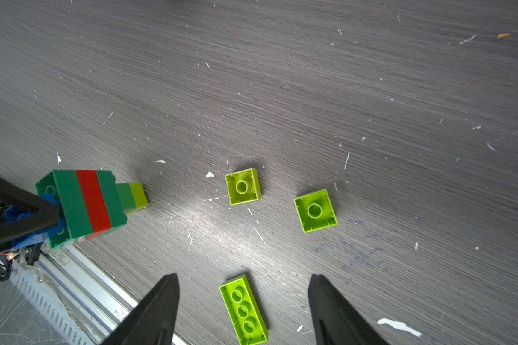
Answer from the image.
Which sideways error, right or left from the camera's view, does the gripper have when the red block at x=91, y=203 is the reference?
Right.
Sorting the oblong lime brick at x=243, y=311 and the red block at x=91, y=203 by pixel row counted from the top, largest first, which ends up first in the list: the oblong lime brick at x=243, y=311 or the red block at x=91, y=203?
The oblong lime brick.
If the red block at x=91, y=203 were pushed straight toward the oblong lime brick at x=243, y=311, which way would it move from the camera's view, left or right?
Right.
